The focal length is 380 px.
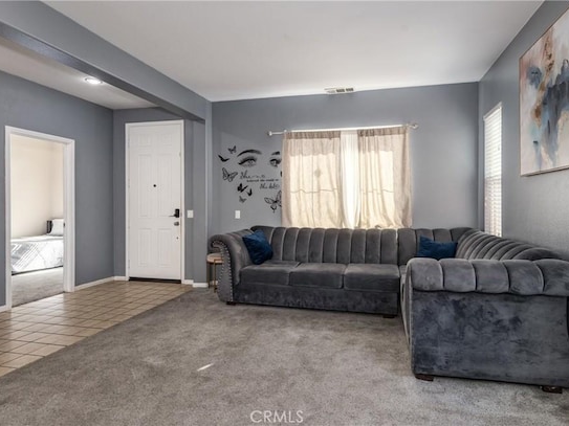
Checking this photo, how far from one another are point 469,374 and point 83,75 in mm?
4694

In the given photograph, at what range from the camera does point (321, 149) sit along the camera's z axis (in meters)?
4.98

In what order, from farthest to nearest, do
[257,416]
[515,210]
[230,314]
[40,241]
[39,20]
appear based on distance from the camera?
1. [40,241]
2. [230,314]
3. [515,210]
4. [39,20]
5. [257,416]

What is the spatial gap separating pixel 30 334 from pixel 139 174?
2920 millimetres

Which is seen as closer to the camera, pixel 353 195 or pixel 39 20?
pixel 39 20

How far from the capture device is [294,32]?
322 cm

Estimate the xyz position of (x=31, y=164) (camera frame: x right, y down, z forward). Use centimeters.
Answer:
(-526, -100, 782)

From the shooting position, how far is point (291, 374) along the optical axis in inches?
102

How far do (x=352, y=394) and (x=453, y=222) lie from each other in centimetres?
304

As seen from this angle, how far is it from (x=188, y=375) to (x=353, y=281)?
6.40 feet

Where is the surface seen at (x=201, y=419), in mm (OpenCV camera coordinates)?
(-451, 1123, 2052)

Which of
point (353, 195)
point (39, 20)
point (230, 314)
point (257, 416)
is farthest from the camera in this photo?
point (353, 195)

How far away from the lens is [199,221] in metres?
5.32

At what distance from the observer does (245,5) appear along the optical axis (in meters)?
2.76

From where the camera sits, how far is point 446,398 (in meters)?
2.28

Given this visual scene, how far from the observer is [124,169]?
5815 millimetres

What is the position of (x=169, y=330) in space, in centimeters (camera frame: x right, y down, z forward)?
(-107, 109, 349)

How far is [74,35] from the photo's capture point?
9.71ft

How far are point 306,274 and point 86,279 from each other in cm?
330

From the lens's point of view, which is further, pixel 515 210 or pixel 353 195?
pixel 353 195

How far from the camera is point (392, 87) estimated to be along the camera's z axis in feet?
15.7

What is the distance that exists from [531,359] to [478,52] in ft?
9.26

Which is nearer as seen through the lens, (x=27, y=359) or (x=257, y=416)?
(x=257, y=416)
